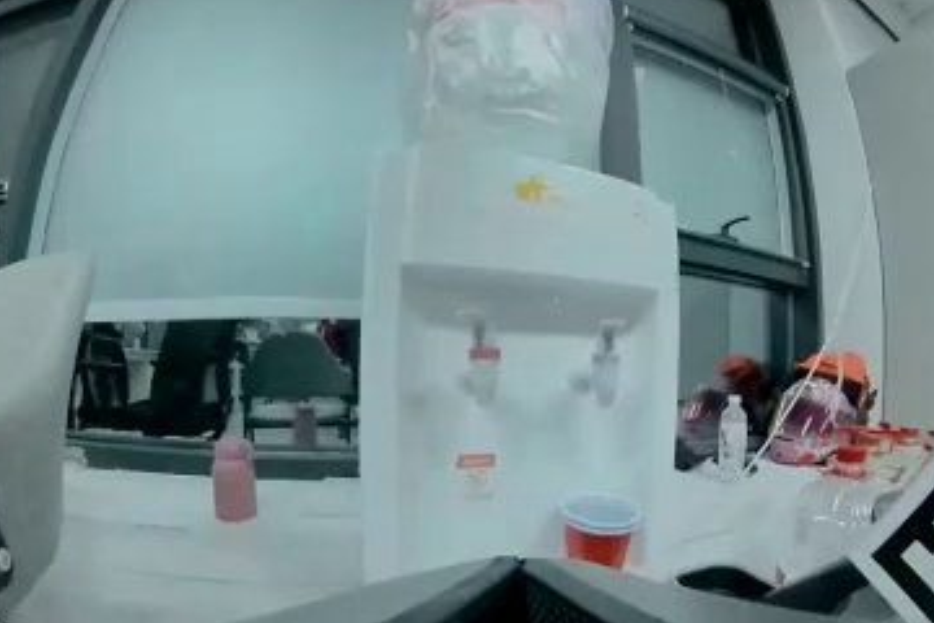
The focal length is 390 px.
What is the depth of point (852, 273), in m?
1.131
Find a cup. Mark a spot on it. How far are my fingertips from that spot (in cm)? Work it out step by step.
Where the fingertips would meet: at (534, 551), depth: about 11.0 cm
Cup: at (613, 525), depth: about 32.6 cm
Forward = object depth - fingertip depth = 32.6 - 11.0 = 21.6 cm
Right of the fingertips: about 8.5 cm
Down from the fingertips: about 8.3 cm
Distance = sqrt(forward^2 + right^2 + down^2) = sqrt(21.6^2 + 8.5^2 + 8.3^2) = 24.7 cm
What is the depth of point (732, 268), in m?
1.181
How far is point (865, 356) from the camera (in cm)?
108.5
